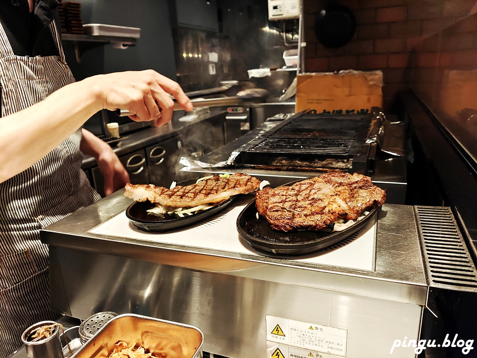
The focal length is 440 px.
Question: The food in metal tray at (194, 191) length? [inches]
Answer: 10 inches.

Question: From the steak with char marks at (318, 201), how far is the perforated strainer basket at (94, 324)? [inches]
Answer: 16 inches.

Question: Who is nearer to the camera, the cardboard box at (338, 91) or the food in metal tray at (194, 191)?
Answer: The food in metal tray.

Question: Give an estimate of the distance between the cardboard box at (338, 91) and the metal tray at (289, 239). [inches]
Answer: 48 inches.

